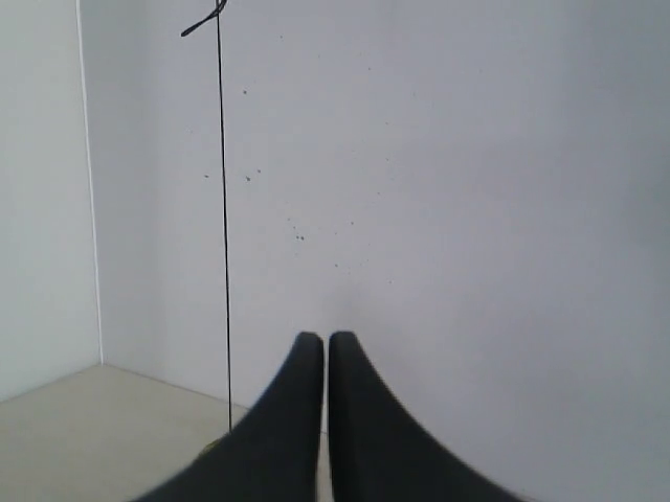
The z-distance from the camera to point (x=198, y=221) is 35.9 inches.
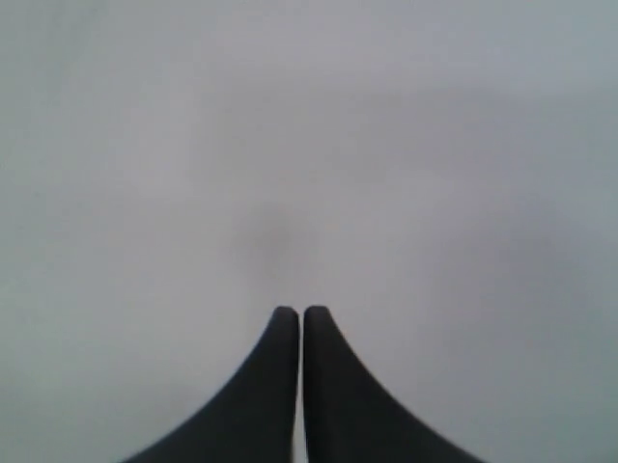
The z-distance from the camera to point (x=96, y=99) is 27.0 inches.
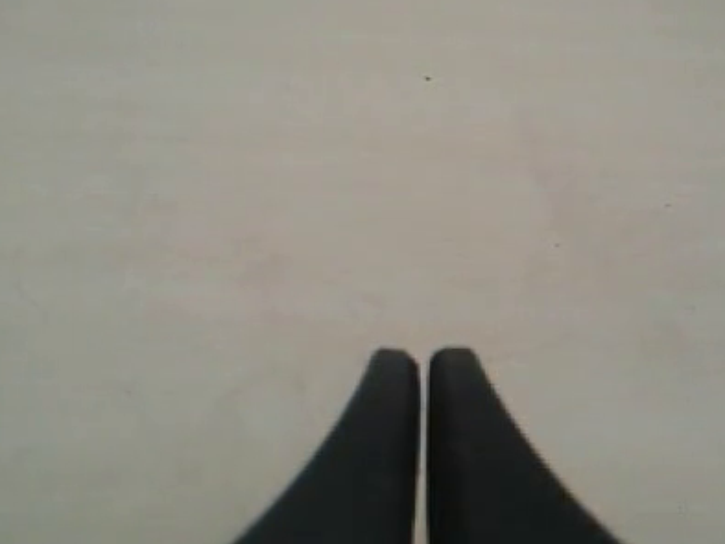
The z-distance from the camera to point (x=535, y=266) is 15.3 inches.
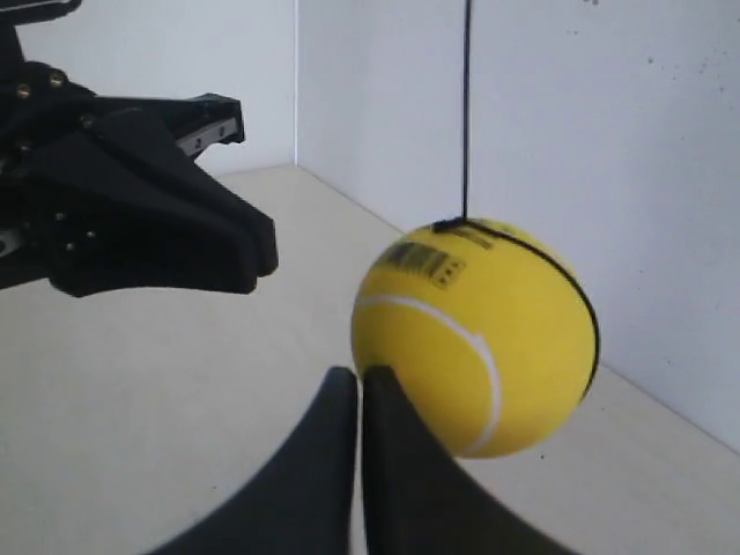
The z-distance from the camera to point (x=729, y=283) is 17.3 inches.
